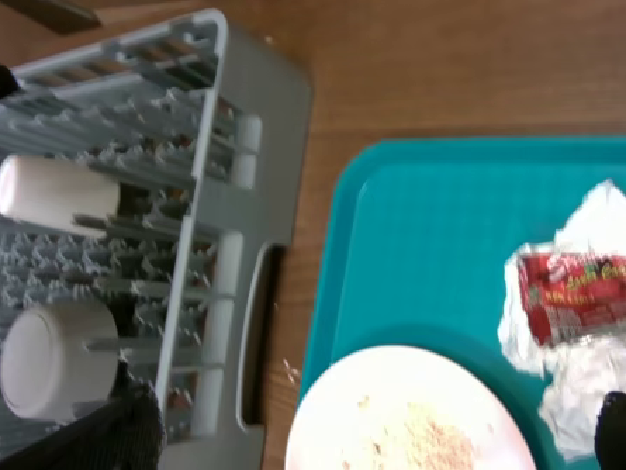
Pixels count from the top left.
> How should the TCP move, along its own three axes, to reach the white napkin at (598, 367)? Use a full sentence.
In the gripper's own frame, the offset from the fingertips to the white napkin at (598, 367) is 4.8 in to the right, 3.7 in down and 5.1 in forward.
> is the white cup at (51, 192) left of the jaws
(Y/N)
Y
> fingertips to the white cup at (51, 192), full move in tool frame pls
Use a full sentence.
Using the gripper's own axes, the move from the fingertips to the white cup at (51, 192) is 11.6 in to the left, 2.0 in down and 12.4 in forward.
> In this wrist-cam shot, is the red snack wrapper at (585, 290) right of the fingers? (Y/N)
Y
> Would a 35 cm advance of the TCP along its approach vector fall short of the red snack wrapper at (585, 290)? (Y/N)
N
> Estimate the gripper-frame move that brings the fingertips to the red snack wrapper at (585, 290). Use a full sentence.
Measured from the fingertips in gripper coordinates, the red snack wrapper at (585, 290) lies 4.5 in to the right, 2.2 in down and 5.9 in forward.
